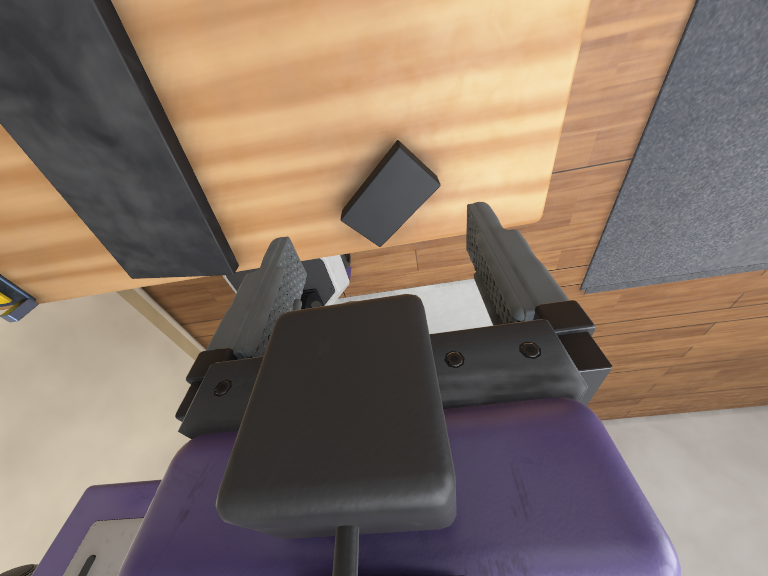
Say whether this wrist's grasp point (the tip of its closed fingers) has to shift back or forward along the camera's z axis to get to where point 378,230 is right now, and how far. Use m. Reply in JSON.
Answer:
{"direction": "forward", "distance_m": 0.199}

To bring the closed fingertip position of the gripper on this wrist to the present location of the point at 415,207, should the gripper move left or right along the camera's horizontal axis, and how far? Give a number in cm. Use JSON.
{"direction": "right", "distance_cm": 4.0}

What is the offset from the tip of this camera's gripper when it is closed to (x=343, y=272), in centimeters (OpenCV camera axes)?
(-16.5, -3.8, 99.6)

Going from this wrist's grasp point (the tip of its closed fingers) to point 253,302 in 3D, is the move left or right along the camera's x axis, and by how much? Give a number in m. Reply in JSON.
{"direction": "left", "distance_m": 0.051}

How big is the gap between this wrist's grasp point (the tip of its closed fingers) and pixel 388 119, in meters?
0.21

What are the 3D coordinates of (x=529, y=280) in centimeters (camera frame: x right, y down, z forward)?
(4.9, -0.3, 9.5)

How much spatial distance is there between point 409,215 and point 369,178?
0.06 m

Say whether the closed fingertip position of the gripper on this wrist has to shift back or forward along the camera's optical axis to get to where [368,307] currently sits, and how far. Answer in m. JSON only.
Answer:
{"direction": "back", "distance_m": 0.101}

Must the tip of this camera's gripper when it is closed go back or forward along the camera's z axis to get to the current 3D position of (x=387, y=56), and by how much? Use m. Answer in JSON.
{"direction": "forward", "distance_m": 0.105}

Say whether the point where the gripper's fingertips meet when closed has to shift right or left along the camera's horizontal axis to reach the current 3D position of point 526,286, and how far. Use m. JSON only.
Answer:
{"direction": "right", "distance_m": 0.050}

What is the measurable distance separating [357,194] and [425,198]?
81 millimetres

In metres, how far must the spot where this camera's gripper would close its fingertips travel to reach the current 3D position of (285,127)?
0.23

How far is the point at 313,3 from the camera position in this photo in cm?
23.7

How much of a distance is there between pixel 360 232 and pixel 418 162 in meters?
0.11

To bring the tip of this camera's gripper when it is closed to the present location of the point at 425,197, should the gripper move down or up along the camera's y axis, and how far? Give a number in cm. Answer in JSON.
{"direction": "up", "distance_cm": 8.0}

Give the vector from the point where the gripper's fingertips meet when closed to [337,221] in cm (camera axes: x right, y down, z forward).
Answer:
(-6.0, -6.4, 22.0)

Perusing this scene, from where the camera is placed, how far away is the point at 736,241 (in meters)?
1.32

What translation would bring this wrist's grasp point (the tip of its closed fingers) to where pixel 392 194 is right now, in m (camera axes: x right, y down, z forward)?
(0.012, -0.083, 0.167)

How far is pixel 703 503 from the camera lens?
87.25 inches

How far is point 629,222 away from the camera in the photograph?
4.053 feet
